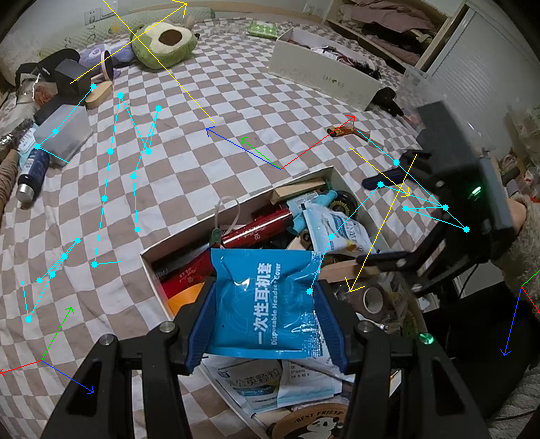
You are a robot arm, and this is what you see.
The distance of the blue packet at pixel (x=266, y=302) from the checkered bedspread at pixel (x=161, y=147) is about 0.309 metres.
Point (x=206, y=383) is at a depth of 0.171 metres.
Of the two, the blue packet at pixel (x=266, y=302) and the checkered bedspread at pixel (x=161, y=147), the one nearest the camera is the blue packet.
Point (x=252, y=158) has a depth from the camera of 0.334 metres.
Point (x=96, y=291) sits 0.178 metres from the camera.
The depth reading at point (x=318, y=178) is 0.301 metres.
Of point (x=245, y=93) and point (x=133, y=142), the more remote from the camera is point (x=245, y=93).
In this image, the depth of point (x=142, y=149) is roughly 0.294 metres.
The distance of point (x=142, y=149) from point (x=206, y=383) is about 0.343 metres.
